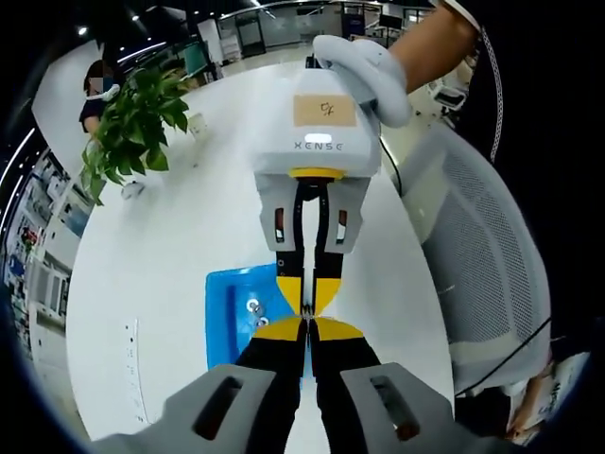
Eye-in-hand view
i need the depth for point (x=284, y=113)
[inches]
Measured from the camera, point (x=284, y=113) is 2.8 inches away.
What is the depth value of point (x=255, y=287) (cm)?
Measured from the camera, point (x=255, y=287) is 29.8 centimeters away.
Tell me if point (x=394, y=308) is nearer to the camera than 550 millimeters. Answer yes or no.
Yes
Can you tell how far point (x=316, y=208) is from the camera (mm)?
In this image, the depth of point (x=316, y=208) is roughly 370 millimeters.
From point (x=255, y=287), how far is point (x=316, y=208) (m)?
Between point (x=255, y=287) and point (x=316, y=208), the distance is 0.177 meters.
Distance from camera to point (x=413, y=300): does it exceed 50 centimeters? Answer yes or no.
No
